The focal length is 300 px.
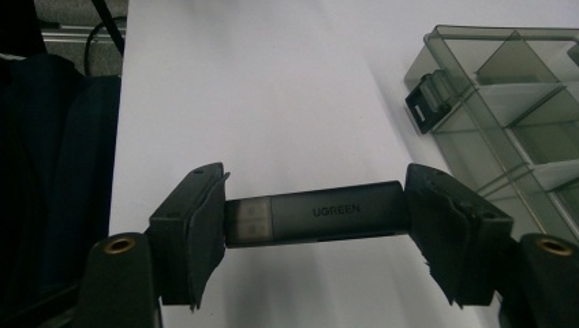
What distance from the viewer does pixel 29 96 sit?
0.216m

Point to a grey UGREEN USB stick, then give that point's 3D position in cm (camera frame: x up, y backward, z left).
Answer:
(335, 211), at (-1.4, -8.5, -1.3)

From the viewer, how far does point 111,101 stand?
9.72 inches

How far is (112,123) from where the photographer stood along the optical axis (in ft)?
0.765

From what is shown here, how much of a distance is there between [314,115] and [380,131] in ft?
0.138

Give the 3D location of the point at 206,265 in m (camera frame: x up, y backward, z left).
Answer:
(-0.025, -0.074, 0.020)

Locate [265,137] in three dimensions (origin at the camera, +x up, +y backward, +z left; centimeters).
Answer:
(1.5, -16.7, 1.3)

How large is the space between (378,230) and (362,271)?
0.208 ft

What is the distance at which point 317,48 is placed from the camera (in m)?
0.213

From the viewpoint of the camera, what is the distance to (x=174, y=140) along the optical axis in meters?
0.155

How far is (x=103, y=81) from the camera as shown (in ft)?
0.883

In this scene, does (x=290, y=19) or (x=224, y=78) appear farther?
(x=290, y=19)

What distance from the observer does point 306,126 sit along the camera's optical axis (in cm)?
17.5

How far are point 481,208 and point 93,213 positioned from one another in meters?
0.218

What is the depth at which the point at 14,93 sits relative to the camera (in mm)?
217

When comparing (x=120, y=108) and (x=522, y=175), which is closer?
(x=522, y=175)

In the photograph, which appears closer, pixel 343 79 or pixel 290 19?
pixel 343 79

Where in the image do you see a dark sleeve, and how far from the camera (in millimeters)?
(55, 170), 201 millimeters
